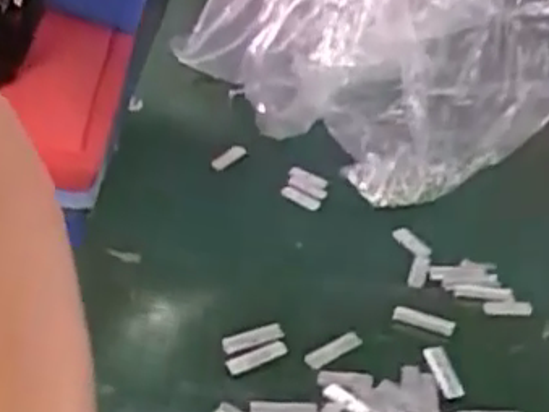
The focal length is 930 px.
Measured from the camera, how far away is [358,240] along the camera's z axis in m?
0.529

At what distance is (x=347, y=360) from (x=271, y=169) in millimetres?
149

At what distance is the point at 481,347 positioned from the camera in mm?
462

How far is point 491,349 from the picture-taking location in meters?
0.462

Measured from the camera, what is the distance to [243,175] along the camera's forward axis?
0.564m

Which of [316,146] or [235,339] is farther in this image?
[316,146]

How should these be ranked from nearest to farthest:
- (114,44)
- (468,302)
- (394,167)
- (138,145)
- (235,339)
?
1. (235,339)
2. (468,302)
3. (394,167)
4. (138,145)
5. (114,44)

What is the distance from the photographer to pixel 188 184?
0.566m

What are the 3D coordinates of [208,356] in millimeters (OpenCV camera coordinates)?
(-32, 73, 445)

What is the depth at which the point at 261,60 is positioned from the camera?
548mm

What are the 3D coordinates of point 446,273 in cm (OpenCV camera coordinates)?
(9.3, 3.7, 50.1)

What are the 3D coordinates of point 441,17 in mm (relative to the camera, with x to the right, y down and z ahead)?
(100, -112, 562)

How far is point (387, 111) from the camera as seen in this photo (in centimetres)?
52.9

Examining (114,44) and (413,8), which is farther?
(114,44)

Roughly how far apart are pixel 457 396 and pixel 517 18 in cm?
22.7

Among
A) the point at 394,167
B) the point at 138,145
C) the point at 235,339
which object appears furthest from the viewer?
the point at 138,145

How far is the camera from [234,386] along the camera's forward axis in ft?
1.407

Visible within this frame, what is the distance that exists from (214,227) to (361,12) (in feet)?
0.508

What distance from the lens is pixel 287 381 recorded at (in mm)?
434

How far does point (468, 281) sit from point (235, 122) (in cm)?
17.6

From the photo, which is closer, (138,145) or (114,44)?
(138,145)

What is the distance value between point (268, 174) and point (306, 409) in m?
0.176

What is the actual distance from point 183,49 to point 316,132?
0.107 m
